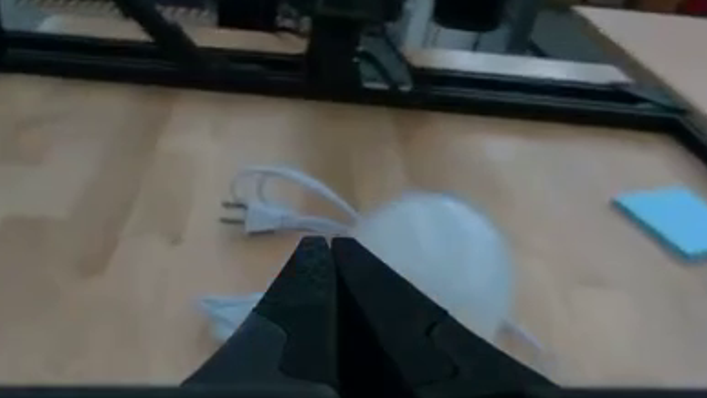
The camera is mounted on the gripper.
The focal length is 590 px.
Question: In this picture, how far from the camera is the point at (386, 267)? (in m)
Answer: The camera is 0.093 m from the point at (386, 267).

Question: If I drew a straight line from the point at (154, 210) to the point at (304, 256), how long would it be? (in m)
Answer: It's about 0.354 m.

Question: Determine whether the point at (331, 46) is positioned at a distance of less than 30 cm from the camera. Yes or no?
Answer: no

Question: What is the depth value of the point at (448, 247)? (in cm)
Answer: Its depth is about 20.8 cm.

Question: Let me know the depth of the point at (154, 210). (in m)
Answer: The point at (154, 210) sits about 0.423 m away.

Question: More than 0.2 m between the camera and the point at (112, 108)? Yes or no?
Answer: yes

